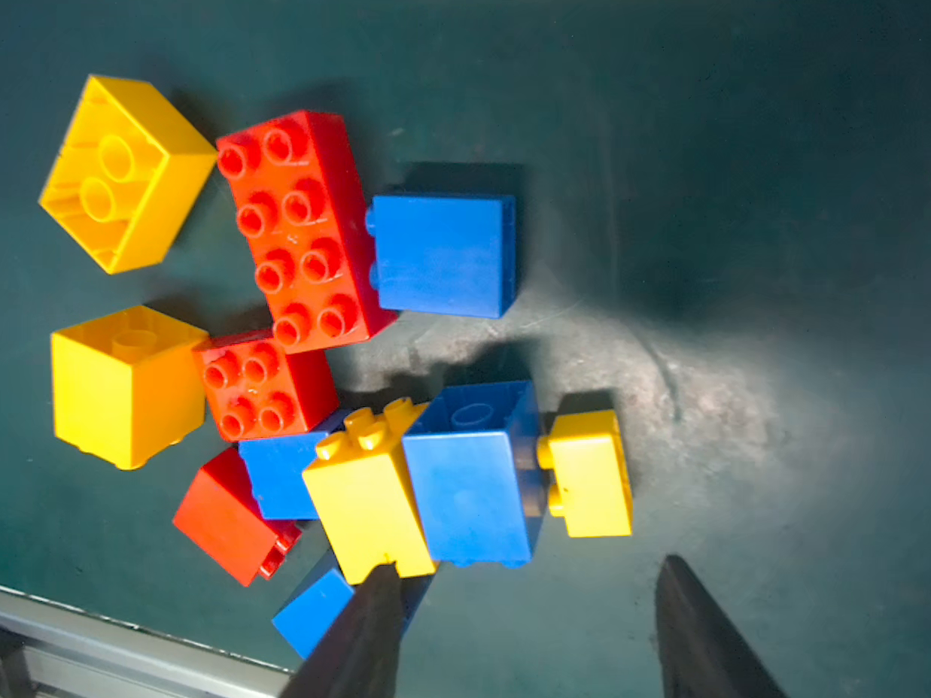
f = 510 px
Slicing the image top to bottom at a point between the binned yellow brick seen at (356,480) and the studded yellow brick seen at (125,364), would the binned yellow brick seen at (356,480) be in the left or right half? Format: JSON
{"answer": "right"}

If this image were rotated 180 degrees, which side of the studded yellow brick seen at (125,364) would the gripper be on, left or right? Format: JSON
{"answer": "left"}

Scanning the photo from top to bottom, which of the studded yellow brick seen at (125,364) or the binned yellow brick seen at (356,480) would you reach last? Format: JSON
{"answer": "the binned yellow brick"}

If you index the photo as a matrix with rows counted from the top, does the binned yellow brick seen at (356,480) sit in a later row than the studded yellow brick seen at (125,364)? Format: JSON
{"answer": "yes"}

